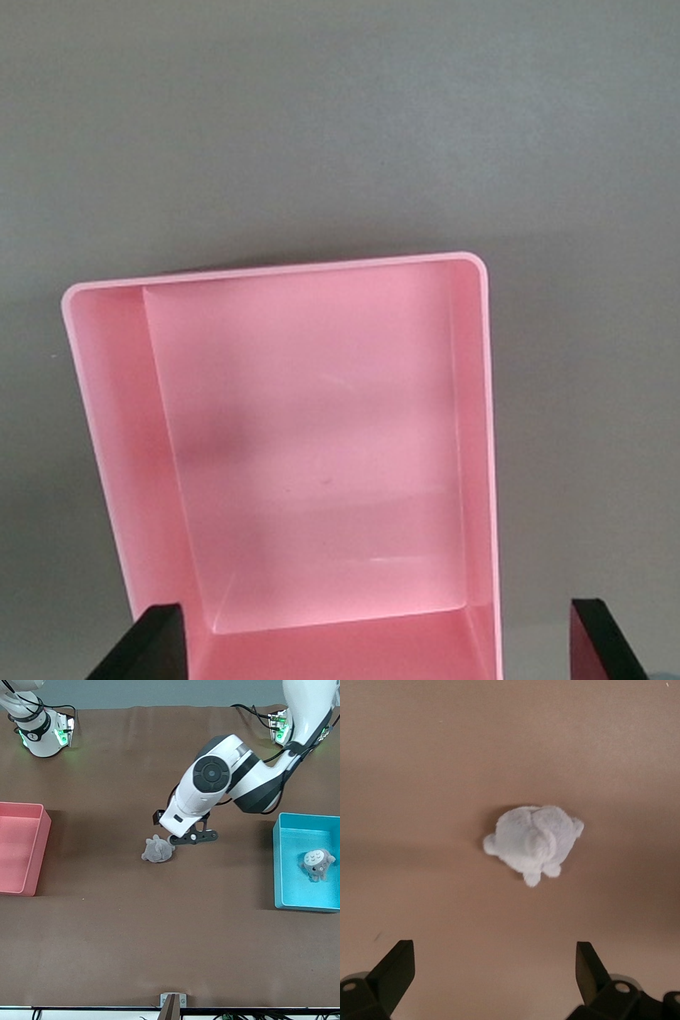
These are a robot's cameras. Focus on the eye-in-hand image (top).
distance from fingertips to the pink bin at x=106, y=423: 30 cm
